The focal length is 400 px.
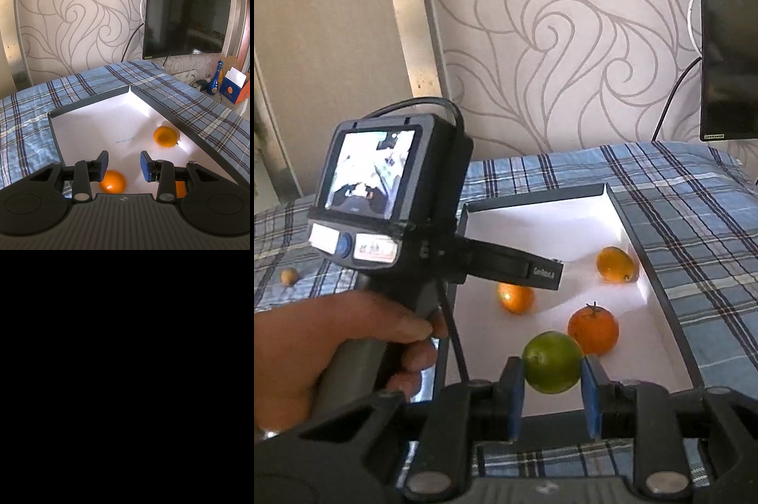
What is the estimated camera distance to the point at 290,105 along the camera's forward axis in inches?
25.35

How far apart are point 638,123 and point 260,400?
2.498 ft

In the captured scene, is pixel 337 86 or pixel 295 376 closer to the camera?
pixel 295 376

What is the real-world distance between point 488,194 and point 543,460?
15.81 inches

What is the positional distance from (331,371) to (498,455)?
12.8 cm

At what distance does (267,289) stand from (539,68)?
0.572m

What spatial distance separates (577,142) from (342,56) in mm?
468

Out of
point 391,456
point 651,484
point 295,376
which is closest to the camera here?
point 651,484

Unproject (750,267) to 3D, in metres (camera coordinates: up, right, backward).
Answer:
(-0.014, 0.247, -0.359)

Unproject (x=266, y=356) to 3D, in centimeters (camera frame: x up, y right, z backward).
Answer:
(-4.5, -11.0, -15.6)

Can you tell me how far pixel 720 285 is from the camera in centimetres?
34.4

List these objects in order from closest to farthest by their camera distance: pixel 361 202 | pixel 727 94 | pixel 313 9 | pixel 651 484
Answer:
pixel 651 484
pixel 361 202
pixel 313 9
pixel 727 94

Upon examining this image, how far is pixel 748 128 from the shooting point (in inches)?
25.66

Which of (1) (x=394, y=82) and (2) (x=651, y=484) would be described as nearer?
(2) (x=651, y=484)

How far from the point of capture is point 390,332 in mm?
199

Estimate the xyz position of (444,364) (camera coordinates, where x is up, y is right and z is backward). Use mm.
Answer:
(-84, -47, -293)

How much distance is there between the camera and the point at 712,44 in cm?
56.1

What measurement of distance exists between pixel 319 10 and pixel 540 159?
0.472 meters

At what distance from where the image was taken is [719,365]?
0.879 ft

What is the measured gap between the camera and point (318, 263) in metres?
0.513

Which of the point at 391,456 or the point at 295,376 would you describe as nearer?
the point at 391,456

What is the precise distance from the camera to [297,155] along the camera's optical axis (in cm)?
70.1

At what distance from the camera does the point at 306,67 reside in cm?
60.7
